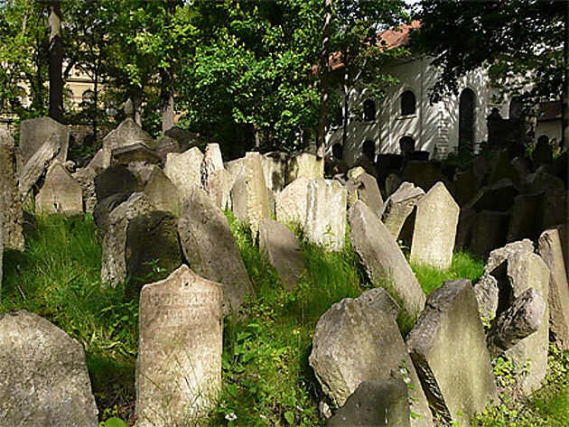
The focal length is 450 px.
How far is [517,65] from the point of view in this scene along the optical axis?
36.3 ft

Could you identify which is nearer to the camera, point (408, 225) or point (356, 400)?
point (356, 400)

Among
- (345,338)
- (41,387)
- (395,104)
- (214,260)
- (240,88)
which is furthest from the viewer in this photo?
(395,104)

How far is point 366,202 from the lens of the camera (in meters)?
6.39

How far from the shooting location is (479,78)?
26188 millimetres

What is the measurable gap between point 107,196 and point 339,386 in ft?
13.9

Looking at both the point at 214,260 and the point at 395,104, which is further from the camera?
the point at 395,104

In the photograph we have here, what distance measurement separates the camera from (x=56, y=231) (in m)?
4.73

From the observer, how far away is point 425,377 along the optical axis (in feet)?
8.73

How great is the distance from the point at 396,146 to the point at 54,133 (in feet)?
72.3

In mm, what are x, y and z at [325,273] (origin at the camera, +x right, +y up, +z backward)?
(374, -543, -4121)

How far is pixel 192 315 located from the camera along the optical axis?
2.55 m

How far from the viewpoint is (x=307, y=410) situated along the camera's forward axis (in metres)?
2.67

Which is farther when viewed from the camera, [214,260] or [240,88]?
[240,88]

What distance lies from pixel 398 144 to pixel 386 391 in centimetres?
2615

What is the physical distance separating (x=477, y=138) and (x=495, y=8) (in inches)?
710

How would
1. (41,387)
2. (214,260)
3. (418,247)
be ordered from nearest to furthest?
(41,387)
(214,260)
(418,247)

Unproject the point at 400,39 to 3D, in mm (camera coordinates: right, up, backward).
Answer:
(6707, 10074, -26141)

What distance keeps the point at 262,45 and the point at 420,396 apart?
47.2 ft

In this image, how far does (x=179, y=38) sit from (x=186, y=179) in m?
10.8

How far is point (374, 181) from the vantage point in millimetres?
6836

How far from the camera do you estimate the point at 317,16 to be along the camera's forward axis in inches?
552

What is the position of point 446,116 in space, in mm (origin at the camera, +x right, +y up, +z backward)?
(8972, 5348, -25031)
